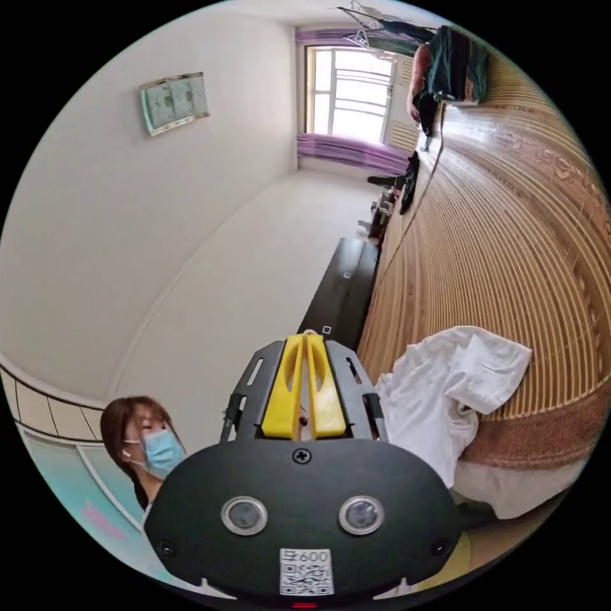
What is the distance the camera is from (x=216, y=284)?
224.3cm

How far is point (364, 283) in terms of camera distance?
214.6 centimetres

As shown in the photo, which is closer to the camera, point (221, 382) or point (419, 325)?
point (419, 325)

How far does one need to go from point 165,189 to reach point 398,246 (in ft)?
8.575

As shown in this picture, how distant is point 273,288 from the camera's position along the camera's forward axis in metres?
2.251

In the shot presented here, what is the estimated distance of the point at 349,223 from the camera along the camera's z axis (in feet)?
9.118

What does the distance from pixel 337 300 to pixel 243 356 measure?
49.50 inches

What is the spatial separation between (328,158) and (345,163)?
1.333ft

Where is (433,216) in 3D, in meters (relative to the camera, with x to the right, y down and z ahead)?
(0.532, -0.407, 0.570)

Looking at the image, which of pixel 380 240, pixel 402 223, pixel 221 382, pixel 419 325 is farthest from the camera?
pixel 380 240

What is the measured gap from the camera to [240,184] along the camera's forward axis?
2543mm

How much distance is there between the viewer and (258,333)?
2000 millimetres

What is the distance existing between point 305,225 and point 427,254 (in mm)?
2522

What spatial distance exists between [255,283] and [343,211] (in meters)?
2.091

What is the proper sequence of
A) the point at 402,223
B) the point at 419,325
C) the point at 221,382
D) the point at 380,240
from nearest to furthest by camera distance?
the point at 419,325, the point at 402,223, the point at 221,382, the point at 380,240

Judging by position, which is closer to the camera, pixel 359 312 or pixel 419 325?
pixel 419 325

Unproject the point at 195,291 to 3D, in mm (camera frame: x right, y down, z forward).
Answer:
(-1513, -310, 2186)

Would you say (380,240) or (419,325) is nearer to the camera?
(419,325)

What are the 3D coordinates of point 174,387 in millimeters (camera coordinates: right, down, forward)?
(-1517, 850, 1642)

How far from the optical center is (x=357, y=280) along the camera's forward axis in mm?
2182

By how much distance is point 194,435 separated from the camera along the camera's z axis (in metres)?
1.444

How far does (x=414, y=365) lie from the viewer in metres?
0.445

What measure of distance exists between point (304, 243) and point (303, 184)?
76.93 inches
